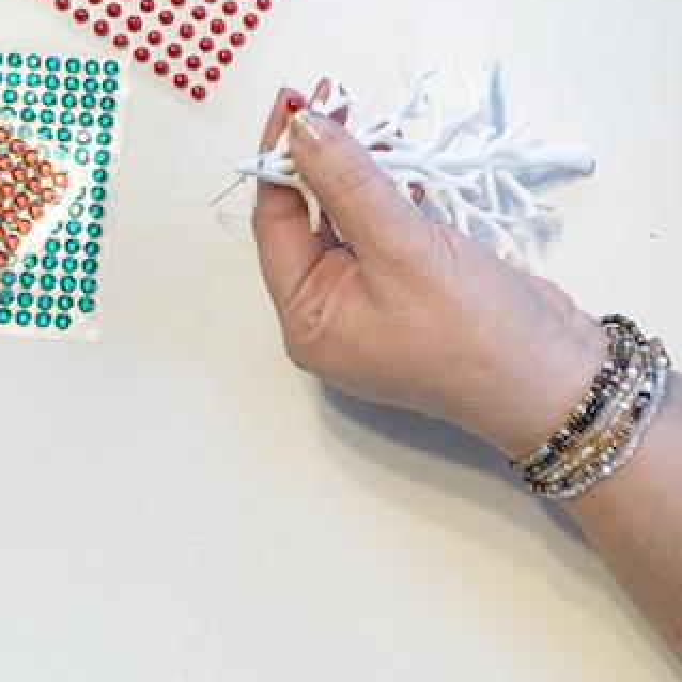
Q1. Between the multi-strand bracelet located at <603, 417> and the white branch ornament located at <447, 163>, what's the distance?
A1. Approximately 9.9 centimetres

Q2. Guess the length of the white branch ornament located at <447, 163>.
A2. Approximately 11.2 centimetres

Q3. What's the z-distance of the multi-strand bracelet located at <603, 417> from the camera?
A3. Approximately 58.8 centimetres

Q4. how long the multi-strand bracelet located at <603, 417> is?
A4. Approximately 5.6 centimetres

